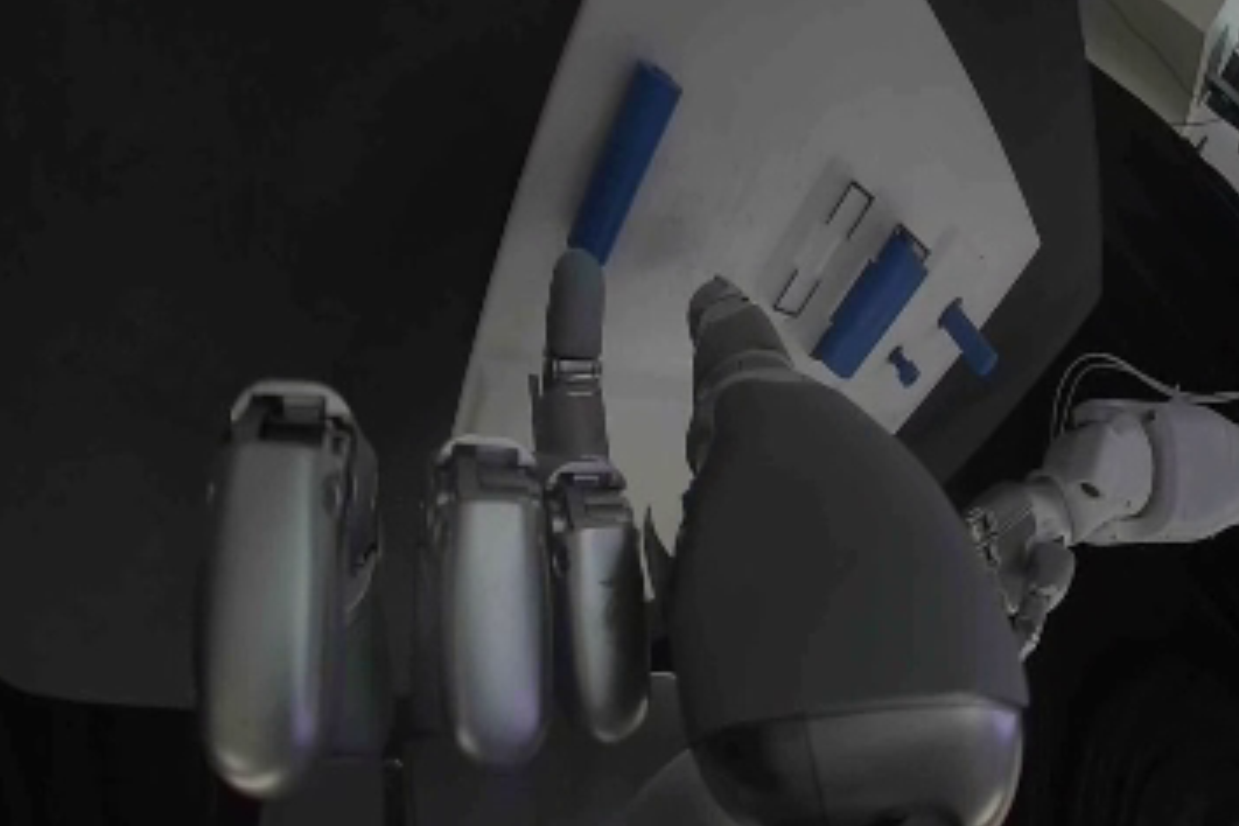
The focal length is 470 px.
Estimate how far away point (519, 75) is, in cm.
11.6
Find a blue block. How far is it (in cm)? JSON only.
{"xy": [897, 271], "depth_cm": 18.9}
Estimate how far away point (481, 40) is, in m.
0.106
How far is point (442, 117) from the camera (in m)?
0.115
